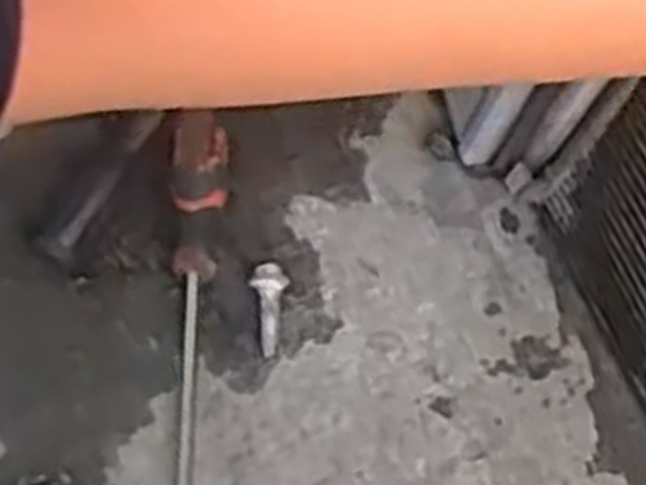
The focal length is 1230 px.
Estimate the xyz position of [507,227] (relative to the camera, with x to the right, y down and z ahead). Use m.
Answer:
(0.113, -0.009, 0.748)

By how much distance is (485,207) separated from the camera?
751mm

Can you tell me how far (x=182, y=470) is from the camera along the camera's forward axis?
0.684 m

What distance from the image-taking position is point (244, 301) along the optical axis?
0.735 m

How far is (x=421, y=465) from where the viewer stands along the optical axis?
2.237 ft

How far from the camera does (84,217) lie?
740 millimetres

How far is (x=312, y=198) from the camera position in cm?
76.1

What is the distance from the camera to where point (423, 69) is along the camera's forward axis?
1.006 ft

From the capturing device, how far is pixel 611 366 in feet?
2.310

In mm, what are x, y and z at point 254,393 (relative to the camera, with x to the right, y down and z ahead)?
(-38, 86, 704)

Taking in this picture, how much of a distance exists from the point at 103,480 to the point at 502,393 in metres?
0.225

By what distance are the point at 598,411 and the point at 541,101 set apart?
0.181m

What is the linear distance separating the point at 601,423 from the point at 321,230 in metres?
0.203

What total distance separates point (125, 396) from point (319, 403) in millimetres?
108

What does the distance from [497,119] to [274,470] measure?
9.23 inches

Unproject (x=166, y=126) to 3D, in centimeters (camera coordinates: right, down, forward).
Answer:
(-9.4, -7.1, 77.7)

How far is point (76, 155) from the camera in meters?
0.775

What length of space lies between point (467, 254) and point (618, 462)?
0.155m
